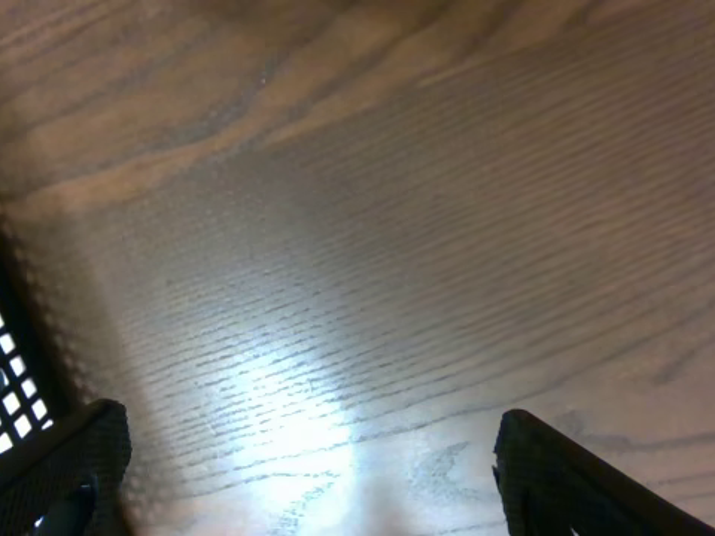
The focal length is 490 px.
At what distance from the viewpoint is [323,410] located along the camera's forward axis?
0.260m

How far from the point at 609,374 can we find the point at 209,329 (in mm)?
208

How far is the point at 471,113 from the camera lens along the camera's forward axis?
0.225m

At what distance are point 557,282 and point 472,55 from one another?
0.115m

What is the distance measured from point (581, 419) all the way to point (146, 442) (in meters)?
0.237

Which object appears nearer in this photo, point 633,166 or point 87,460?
point 87,460

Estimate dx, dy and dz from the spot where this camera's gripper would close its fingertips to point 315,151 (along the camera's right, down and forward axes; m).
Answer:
(-0.010, -0.089, 0.131)

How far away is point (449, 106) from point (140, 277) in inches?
6.71

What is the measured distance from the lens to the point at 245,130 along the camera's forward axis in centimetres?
22.1

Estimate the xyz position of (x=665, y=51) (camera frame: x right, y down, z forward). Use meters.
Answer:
(0.133, -0.095, 0.223)

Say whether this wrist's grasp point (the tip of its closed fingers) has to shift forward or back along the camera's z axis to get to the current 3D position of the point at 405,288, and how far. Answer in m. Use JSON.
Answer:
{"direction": "forward", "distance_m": 0.150}

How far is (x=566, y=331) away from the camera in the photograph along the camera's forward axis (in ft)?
0.834

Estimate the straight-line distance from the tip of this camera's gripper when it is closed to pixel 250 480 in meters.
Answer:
0.201

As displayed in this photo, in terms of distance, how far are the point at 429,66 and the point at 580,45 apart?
65 mm

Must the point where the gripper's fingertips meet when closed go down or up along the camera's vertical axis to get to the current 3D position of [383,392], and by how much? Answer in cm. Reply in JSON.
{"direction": "down", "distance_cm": 3.1}

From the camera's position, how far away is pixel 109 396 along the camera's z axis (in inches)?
9.90

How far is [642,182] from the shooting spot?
237mm

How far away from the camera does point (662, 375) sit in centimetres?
26.3

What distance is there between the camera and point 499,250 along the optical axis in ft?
0.794

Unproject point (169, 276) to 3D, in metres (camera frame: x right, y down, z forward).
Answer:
(-0.095, 0.004, 0.236)

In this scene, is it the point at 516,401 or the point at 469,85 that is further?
the point at 516,401

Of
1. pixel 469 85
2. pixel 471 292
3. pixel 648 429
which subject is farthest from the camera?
pixel 648 429

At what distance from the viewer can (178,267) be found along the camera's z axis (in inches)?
9.26

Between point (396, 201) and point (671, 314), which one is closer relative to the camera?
point (396, 201)

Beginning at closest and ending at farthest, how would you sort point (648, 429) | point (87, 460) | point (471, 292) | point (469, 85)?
point (87, 460) < point (469, 85) < point (471, 292) < point (648, 429)

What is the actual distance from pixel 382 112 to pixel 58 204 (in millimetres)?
163

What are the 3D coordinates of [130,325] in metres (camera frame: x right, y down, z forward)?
(-0.119, 0.030, 0.242)
